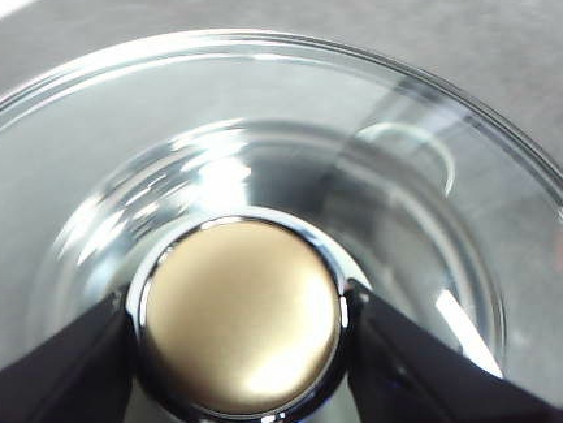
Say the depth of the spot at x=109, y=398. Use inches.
Roughly 4.2 inches
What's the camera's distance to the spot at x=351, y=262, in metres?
Roughly 0.128 metres
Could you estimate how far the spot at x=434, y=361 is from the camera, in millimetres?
Roughly 96 millimetres
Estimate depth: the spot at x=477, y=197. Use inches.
Roughly 7.5 inches
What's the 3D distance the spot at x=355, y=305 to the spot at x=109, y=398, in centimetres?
Roughly 4.9 centimetres
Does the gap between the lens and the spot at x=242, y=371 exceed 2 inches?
Yes
